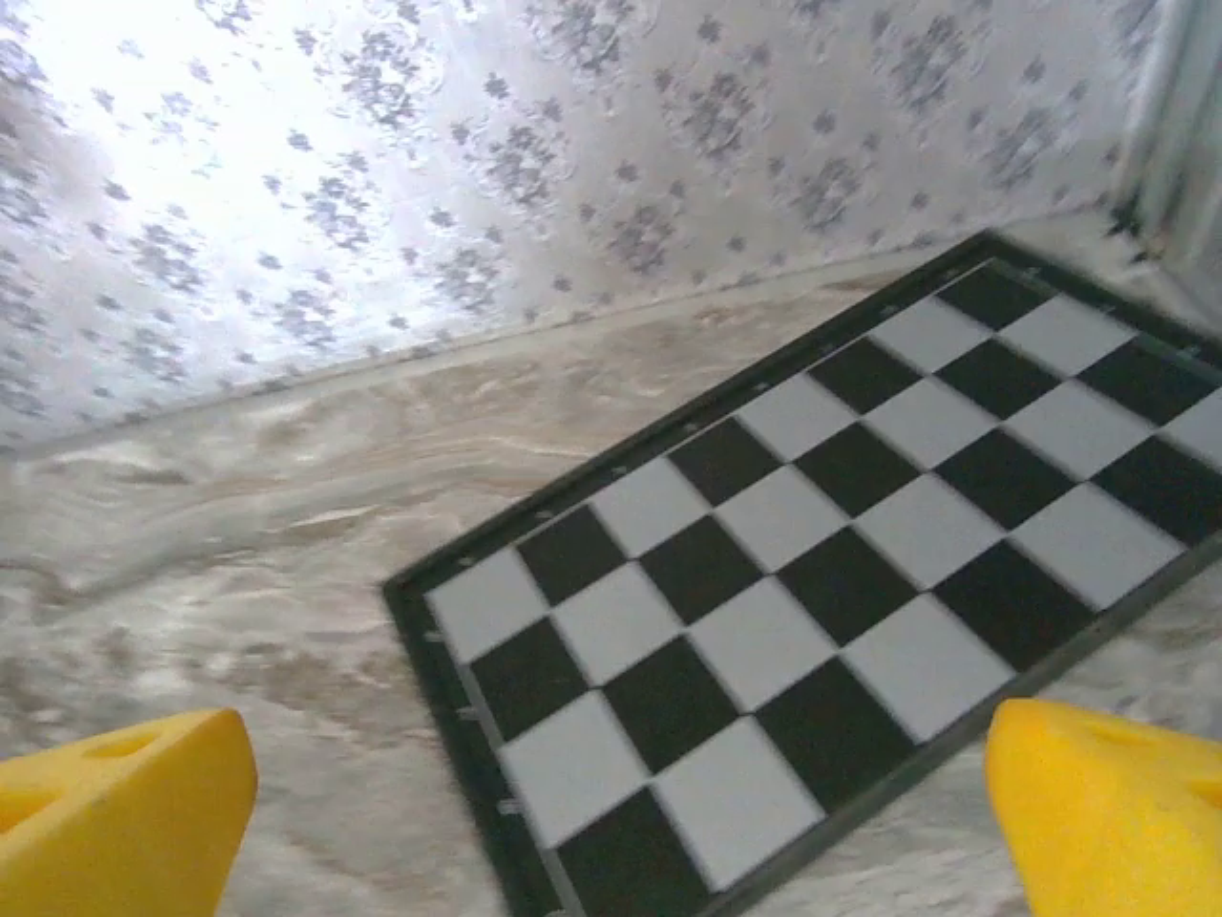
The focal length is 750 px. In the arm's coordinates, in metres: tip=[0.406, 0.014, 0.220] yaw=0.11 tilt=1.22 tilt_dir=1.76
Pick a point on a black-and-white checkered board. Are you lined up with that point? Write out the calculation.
Black-and-white checkered board: pixel (821, 575)
Going straight down, the gripper lands: below the image
Gap right in the image ≈ 0.045 m
Gap up in the image ≈ 0.126 m
Image right, in the arm's axes = (cos(yaw), sin(yaw)) = (cos(0.11), sin(0.11)) = (0.994, 0.110)
Image up, in the arm's axes = (-sin(yaw), cos(yaw)) = (-0.110, 0.994)
Move = gap right × image right + gap up × image up = 0.045 × (0.994, 0.110) + 0.126 × (-0.110, 0.994) = (0.031, 0.130) m
Target = tip + move = (0.406, 0.014) + (0.031, 0.130) = (0.437, 0.144) m
Length of the move = √(0.031² + 0.130²) = 0.134 m
Lined up (within 0.02 m)? 0.134 ≥ 0.02, so no
